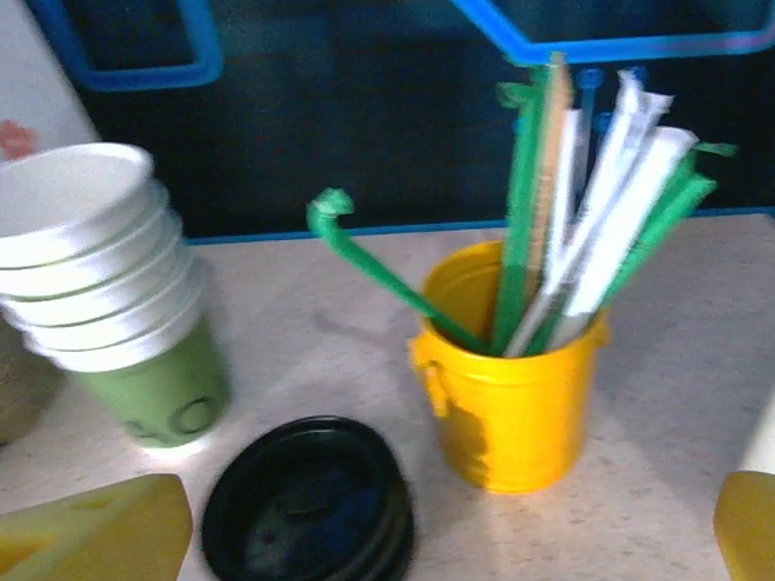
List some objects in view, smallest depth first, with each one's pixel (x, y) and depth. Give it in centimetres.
- green straw: [323, 213], 18.9 cm
- green straw: [686, 188], 23.0 cm
- paper cup: [117, 257], 24.9 cm
- paper cup: [117, 294], 25.8 cm
- yellow bucket: [506, 425], 26.8 cm
- paper cup: [156, 307], 27.6 cm
- paper cup: [62, 203], 27.8 cm
- paper cup: [152, 342], 28.1 cm
- green straw: [510, 298], 30.3 cm
- paper cup: [174, 398], 31.3 cm

